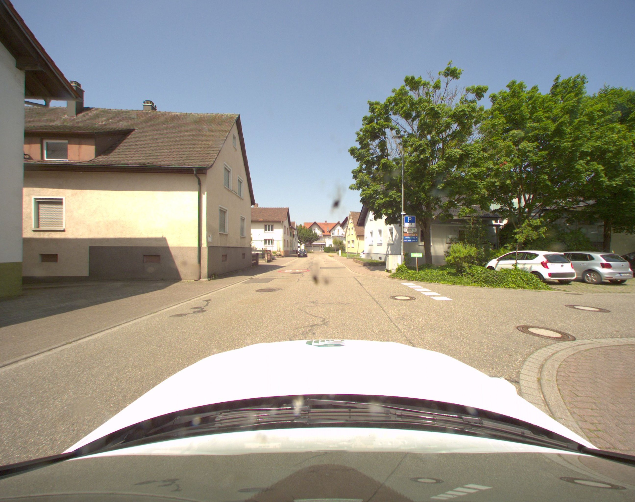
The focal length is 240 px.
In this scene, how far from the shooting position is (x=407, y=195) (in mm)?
13309

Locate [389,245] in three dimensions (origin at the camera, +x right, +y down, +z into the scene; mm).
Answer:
(6341, -408, 22181)

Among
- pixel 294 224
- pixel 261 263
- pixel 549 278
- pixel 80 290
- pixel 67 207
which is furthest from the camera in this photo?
pixel 294 224

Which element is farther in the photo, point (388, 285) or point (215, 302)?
point (388, 285)

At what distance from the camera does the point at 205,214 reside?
11.6 meters

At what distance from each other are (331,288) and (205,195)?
300 inches

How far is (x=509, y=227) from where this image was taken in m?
19.8

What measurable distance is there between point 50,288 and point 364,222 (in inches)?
992

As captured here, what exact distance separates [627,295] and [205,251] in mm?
16552

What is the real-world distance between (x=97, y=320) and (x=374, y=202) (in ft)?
40.0

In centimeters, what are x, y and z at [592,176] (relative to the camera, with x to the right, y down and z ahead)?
(1374, -365, 1204)

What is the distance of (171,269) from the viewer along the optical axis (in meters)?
11.5

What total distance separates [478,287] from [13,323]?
13360 millimetres

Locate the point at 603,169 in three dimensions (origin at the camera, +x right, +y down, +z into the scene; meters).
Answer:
(14.01, -3.96, 11.84)

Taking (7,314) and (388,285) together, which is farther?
(388,285)

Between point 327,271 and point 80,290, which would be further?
point 327,271

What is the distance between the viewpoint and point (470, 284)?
9.92 m

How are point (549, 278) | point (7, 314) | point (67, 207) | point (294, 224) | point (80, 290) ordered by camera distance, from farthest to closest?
point (294, 224) → point (67, 207) → point (549, 278) → point (80, 290) → point (7, 314)

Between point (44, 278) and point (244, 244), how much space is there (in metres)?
10.1

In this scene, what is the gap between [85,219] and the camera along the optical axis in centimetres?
1132

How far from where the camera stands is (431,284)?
32.8 ft

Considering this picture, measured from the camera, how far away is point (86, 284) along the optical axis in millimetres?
10084

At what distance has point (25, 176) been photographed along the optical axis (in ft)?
24.8
